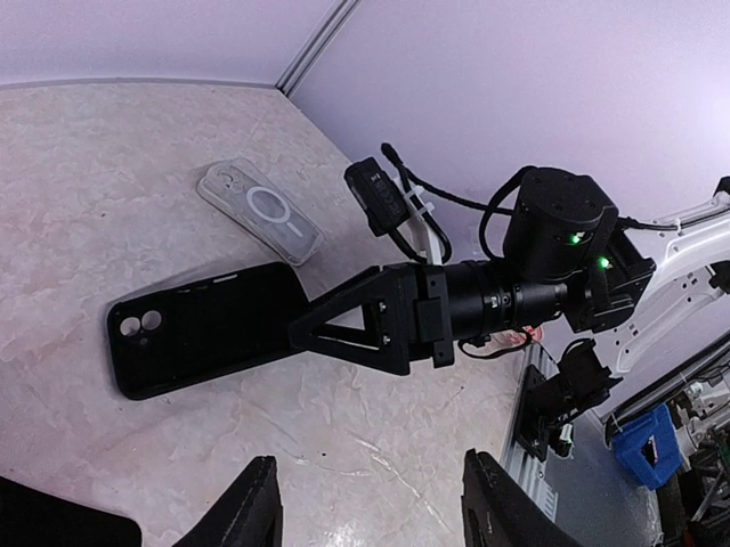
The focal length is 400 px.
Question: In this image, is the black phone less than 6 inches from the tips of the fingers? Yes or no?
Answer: No.

